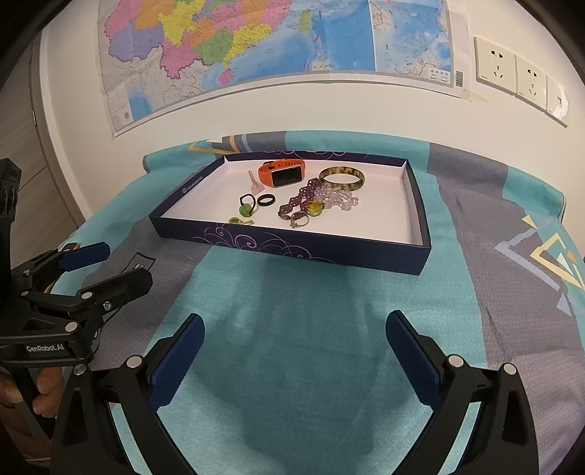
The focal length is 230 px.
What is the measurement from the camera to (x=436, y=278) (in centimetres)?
15.9

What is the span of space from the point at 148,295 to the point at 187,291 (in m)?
0.046

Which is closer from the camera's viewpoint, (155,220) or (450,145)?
(155,220)

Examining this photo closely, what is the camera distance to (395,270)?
16.9 cm

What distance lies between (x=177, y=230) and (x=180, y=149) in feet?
1.128

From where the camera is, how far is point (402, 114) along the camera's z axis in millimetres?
286

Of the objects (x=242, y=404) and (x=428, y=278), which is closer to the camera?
(x=242, y=404)

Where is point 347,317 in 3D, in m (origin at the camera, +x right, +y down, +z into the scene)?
(0.037, 0.045, 0.148)

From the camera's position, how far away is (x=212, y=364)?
0.132 m

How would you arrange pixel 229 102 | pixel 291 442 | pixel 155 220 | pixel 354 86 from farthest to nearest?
1. pixel 229 102
2. pixel 354 86
3. pixel 155 220
4. pixel 291 442

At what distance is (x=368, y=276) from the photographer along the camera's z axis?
0.172m

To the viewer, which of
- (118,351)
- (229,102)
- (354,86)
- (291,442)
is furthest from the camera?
(229,102)

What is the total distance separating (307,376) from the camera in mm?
122

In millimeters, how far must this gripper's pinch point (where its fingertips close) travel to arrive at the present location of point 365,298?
59

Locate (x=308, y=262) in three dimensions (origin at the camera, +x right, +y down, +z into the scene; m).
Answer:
(0.013, 0.008, 0.191)

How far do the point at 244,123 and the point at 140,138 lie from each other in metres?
0.372

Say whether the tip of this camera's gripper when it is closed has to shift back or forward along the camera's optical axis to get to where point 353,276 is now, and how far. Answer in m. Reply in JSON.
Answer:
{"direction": "forward", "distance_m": 0.044}

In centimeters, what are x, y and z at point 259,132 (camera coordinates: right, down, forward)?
(-6.7, -23.4, 38.7)

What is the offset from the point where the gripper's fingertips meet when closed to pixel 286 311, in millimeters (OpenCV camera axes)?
(-7, 6, 29)

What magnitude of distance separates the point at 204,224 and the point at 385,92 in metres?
0.337

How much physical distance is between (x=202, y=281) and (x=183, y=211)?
0.132 metres

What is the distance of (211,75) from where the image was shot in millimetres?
323

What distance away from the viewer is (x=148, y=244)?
23.9 centimetres

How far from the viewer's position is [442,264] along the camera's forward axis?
6.62 inches

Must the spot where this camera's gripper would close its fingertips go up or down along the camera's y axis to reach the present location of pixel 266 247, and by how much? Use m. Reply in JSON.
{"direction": "up", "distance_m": 0.041}

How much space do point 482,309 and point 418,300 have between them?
6.1cm
